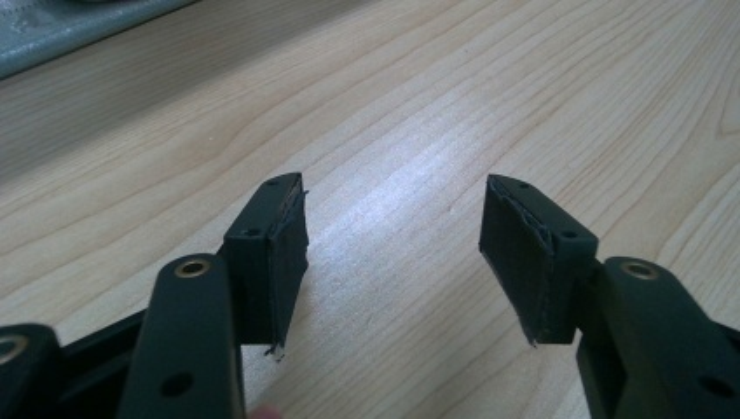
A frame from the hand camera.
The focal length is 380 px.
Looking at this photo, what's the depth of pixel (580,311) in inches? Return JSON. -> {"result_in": 3.0}
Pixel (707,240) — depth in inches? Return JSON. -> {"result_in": 5.8}
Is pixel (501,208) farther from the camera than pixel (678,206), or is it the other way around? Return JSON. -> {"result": "pixel (678,206)"}
